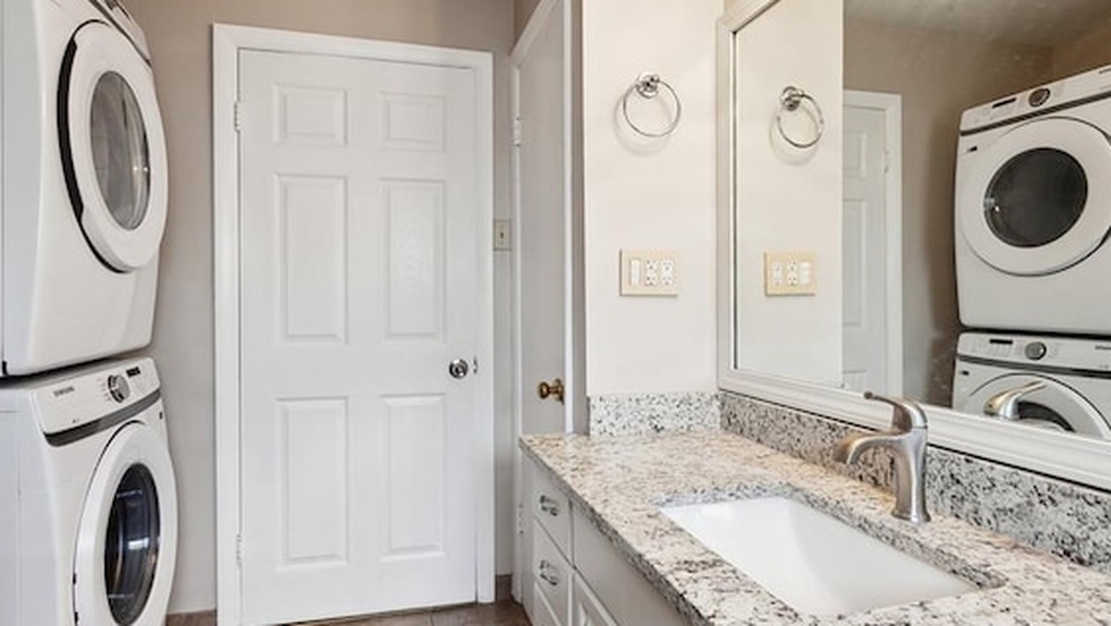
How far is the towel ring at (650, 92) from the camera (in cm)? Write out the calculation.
Edges: (651, 72), (651, 139)
Actual size ~ 17.6 cm
Apparent size = 139 - 72 = 67 px
Focal length ~ 590 px
Distance = focal length * actual size / apparent size = 590 * 17.6 / 67 = 155.0 cm
